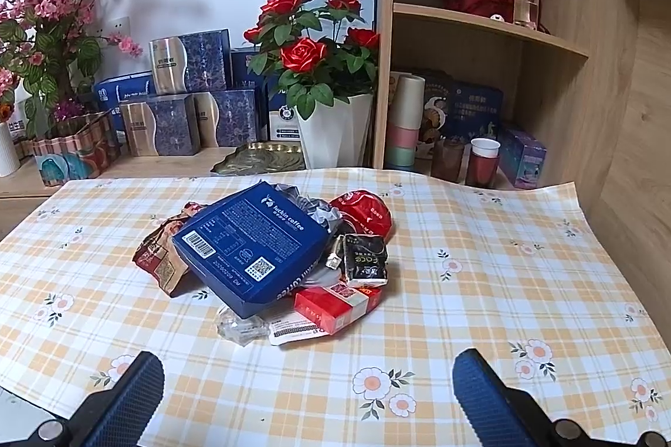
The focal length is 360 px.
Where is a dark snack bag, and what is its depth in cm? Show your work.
Location: (366, 253)
Edge pixels: (344, 261), (386, 259)
Span in the image = sqrt((386 - 344)**2 + (261 - 259)**2) = 42 px
True span ~ 5.2 cm
Distance = focal length * true span / span in the image = 360 * 5.2 / 42 = 44.6 cm
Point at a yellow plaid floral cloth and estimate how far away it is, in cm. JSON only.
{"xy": [509, 274], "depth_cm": 47.8}
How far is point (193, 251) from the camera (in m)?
0.37
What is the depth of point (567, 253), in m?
0.52
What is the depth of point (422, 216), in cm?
60.5
